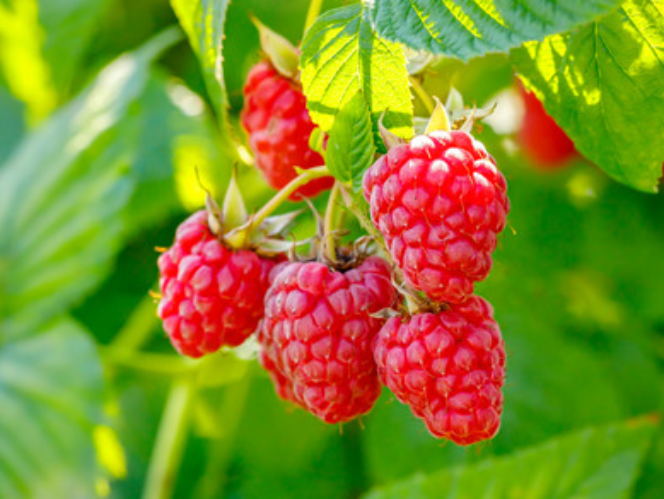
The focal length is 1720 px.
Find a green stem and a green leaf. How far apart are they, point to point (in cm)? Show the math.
Green stem: at (285, 193), depth ≈ 20.5 cm
Green leaf: at (48, 205), depth ≈ 30.0 cm
Difference in the image plane ≈ 3.6 cm
Depth difference = 30.0 - 20.5 = 9.5 cm
Straight-line distance = √(difference in the image plane² + depth difference²) = √(3.6² + 9.5²) = 10.2 cm
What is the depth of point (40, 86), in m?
0.353
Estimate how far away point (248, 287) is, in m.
0.215
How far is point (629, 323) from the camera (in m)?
0.314
